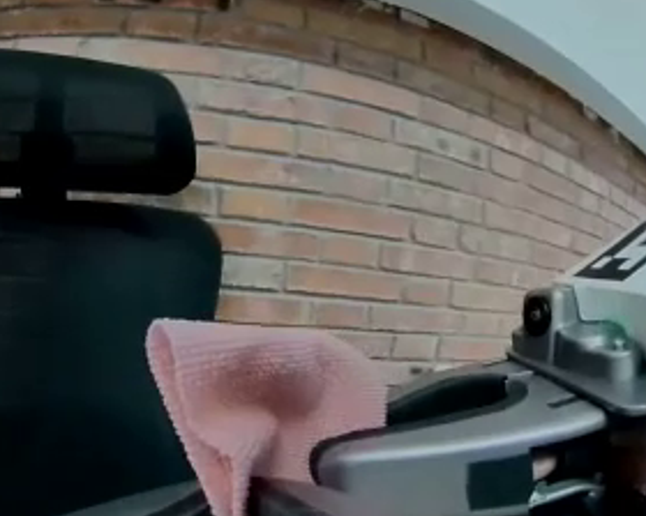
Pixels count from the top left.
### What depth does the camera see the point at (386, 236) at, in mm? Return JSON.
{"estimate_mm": 696}

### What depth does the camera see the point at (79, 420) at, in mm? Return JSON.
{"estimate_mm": 349}

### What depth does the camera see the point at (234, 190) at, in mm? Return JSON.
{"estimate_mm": 574}

